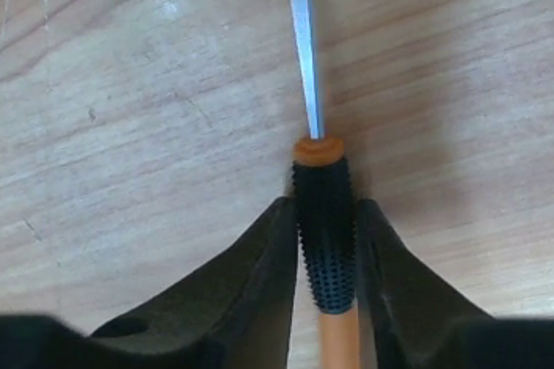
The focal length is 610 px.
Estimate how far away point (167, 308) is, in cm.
8.2
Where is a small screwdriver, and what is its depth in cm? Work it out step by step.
Location: (322, 192)
Edge pixels: (293, 178), (348, 171)
Size in pixels = sqrt((348 - 293)**2 + (178 - 171)**2) = 55 px
True size ~ 1.3 cm
Distance = focal length * true size / size in pixels = 610 * 1.3 / 55 = 14.4 cm
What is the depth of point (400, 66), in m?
0.133
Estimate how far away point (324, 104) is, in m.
0.138
